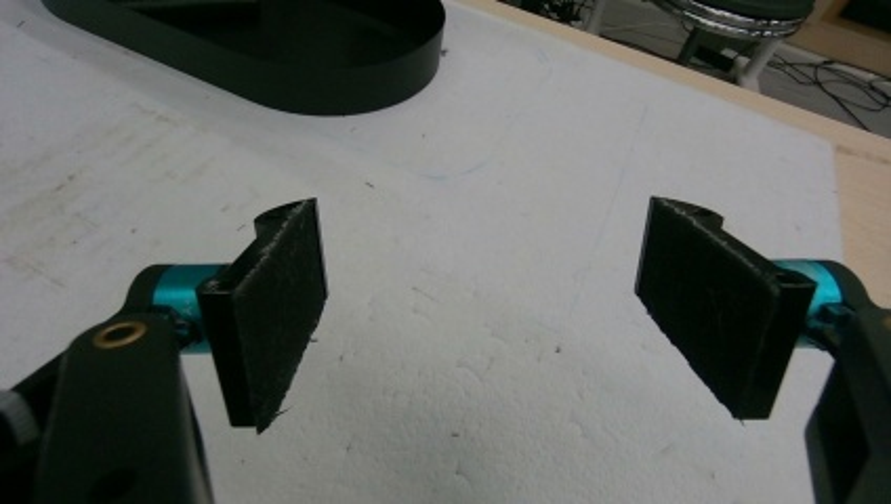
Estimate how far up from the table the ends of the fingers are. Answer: 7.5 centimeters
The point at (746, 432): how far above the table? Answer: 0.0 centimeters
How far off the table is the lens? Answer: 16.5 centimeters
